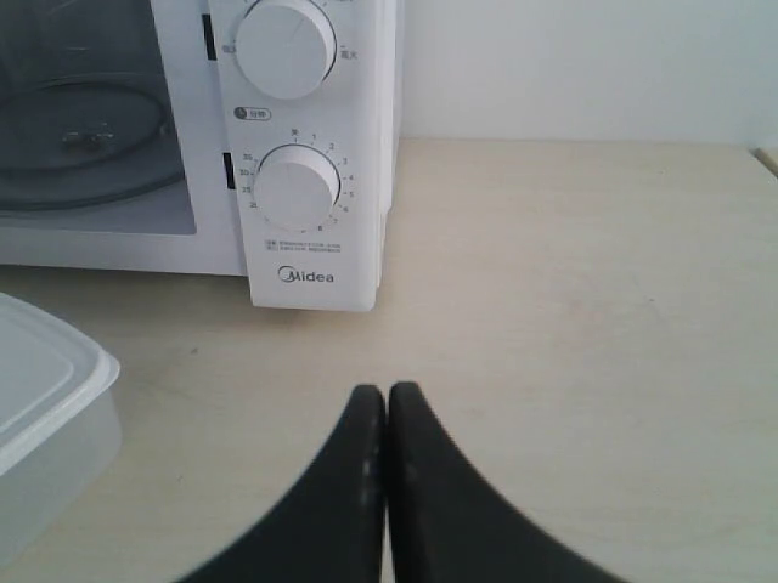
Camera distance of the container?
About 272 mm.

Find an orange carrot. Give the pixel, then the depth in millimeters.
Orange carrot not visible.

